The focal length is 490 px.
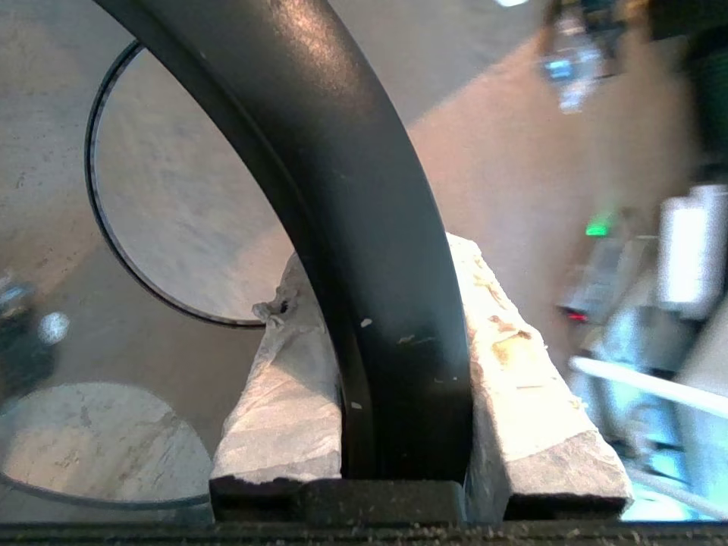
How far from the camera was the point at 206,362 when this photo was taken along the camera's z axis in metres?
0.790

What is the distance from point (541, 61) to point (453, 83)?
0.344 metres

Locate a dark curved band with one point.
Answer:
(331,136)

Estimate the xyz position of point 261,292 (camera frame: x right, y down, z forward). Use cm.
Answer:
(-17.2, 3.3, 81.6)

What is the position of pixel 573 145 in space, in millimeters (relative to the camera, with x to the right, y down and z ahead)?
(579, -353, 1372)

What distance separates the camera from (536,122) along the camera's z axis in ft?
4.179

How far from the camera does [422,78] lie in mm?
1010

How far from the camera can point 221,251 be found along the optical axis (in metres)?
0.792

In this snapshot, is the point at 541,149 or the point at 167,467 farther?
the point at 541,149

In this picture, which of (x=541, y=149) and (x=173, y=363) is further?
(x=541, y=149)

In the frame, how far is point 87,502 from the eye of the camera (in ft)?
2.330

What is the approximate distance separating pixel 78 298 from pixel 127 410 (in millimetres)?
181

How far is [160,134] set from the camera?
722 mm

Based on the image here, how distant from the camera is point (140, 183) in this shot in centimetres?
70.8

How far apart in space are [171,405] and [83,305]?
0.210m

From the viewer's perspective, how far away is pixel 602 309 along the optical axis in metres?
1.477

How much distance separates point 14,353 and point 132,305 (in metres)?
0.155

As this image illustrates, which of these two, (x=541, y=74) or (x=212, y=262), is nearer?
(x=212, y=262)
